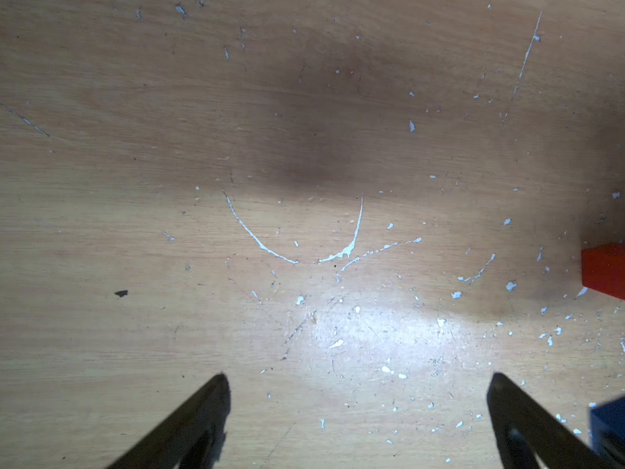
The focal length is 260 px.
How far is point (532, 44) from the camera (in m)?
0.200
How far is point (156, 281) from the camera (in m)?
0.191
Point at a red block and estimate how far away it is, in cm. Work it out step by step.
Location: (606, 261)
Edges: (614, 296), (623, 244)
Size in pixels = sqrt((623 - 614)**2 + (296 - 244)**2) = 53 px
True size ~ 4.4 cm
Distance from the camera = focal length * true size / size in pixels = 260 * 4.4 / 53 = 21.6 cm
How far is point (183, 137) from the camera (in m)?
0.178
